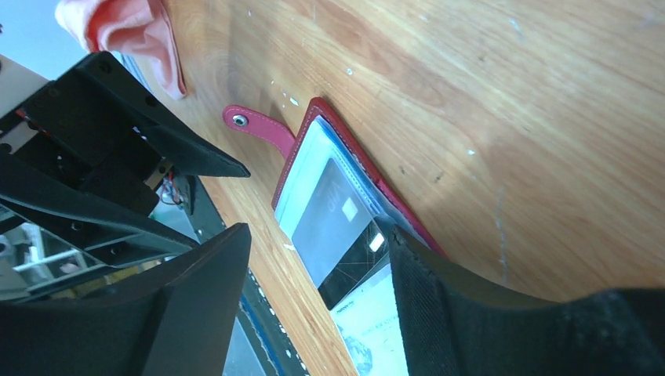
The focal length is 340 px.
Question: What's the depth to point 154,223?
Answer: That's 197mm.

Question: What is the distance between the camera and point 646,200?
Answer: It's roughly 82mm from the lens.

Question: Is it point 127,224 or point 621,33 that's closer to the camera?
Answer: Point 621,33 is the nearer one.

